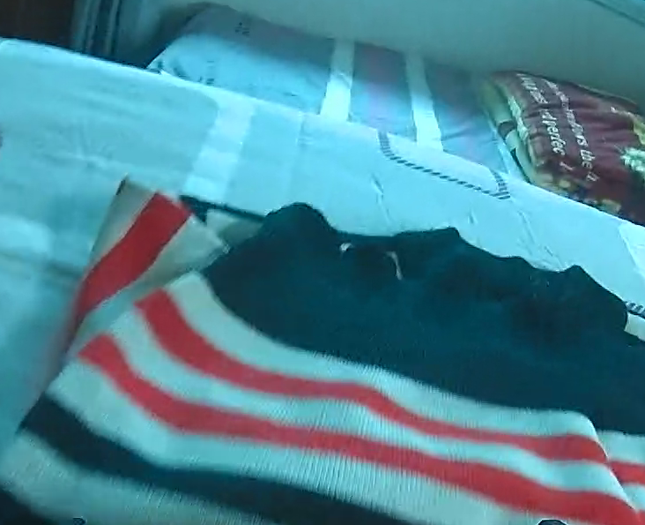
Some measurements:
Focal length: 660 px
Say how much deeper the spot at pixel (240, 72) sits than the spot at pixel (596, 348). Report lengths in mm. -> 1042
Quick sanity check: the spot at pixel (51, 433) more than 300 millimetres out from the camera? Yes or no? -> No.
Check whether the distance from the camera to the spot at pixel (332, 512) is below 100 millimetres. Yes or no? -> No.
The spot at pixel (596, 139) nearer to the lens than the spot at pixel (198, 474)? Yes or no? -> No.
How far away does the spot at pixel (587, 265) sit from the point where this was shot in mm? -> 441
Measure how far the spot at pixel (51, 433) and the spot at pixel (596, 139) are from each other. Report lengths in mm. -> 1426
